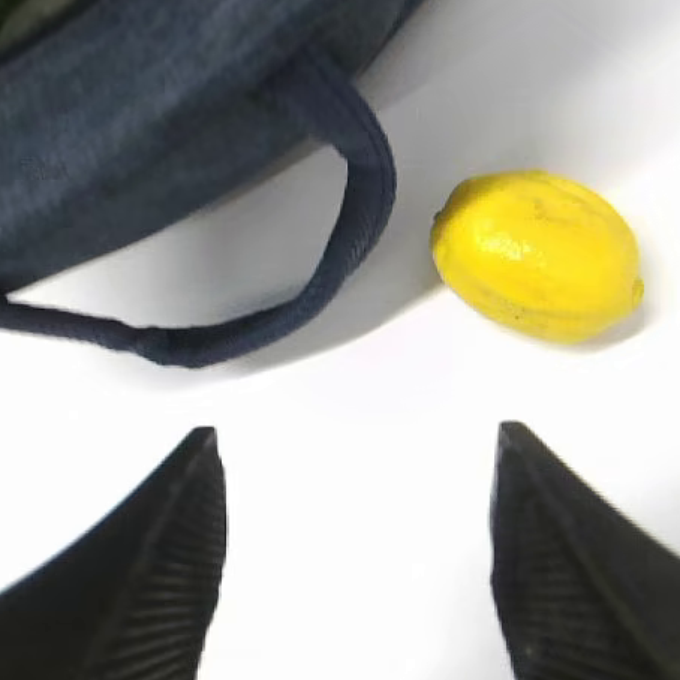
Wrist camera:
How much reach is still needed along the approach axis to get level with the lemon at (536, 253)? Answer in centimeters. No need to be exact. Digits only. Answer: 14
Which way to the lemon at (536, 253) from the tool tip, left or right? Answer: right
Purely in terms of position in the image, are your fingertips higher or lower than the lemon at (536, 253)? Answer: lower
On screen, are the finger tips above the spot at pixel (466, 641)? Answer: yes
